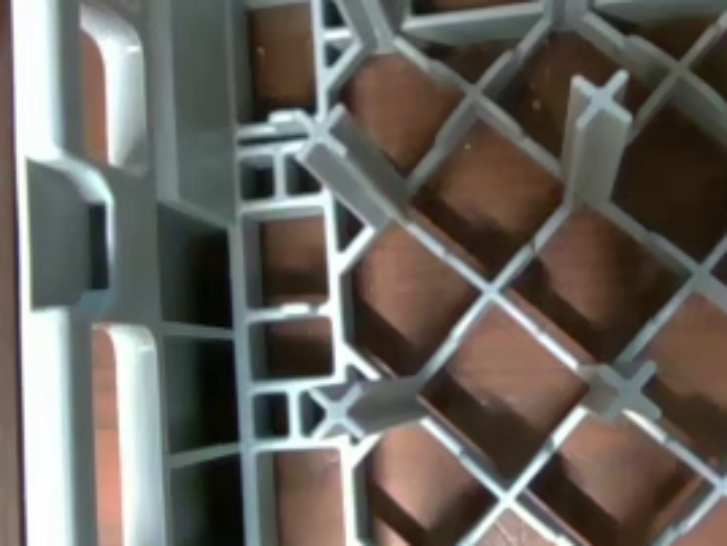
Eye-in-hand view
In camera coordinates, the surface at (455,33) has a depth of 0.25 meters.
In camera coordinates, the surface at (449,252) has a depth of 0.24 meters.
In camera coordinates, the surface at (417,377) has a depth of 0.24 meters.
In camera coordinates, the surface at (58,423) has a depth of 0.17 meters.
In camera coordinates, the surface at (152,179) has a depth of 0.21 meters.
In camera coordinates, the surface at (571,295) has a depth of 0.25 meters.
